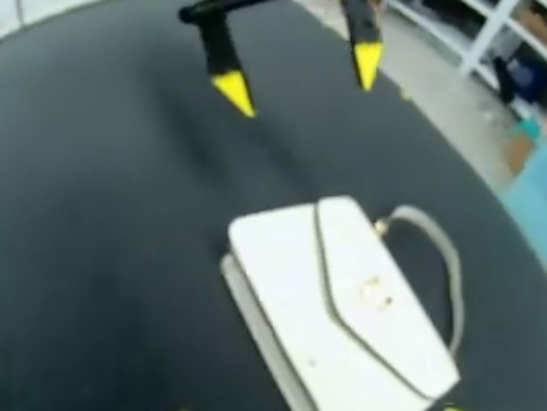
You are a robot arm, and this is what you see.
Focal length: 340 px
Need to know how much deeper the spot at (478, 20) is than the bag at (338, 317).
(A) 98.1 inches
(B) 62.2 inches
(A) 98.1 inches
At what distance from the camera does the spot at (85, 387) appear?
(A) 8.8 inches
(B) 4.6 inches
(A) 8.8 inches
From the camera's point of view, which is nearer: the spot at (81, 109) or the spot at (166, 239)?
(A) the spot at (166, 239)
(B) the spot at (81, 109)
(A) the spot at (166, 239)
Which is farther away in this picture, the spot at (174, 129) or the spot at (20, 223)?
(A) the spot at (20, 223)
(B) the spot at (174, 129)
(B) the spot at (174, 129)
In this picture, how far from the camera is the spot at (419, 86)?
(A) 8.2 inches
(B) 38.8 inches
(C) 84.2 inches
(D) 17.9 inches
(C) 84.2 inches
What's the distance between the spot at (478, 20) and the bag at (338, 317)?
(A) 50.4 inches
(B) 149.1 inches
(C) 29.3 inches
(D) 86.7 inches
(B) 149.1 inches
